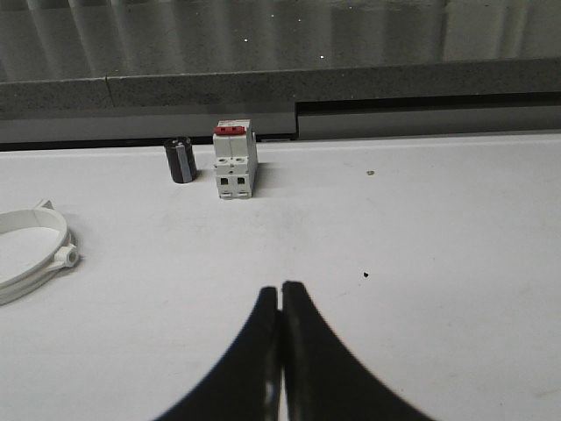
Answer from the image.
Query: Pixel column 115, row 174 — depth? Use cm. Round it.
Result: Somewhere near 52 cm.
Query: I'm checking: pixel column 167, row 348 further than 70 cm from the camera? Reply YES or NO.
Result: NO
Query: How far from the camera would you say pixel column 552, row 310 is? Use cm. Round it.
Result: 31 cm or so.
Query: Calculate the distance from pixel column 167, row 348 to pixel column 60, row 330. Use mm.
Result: Straight line: 88 mm.
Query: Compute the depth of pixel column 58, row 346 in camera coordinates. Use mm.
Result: Depth: 312 mm.
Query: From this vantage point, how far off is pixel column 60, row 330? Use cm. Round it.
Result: Roughly 32 cm from the viewpoint.
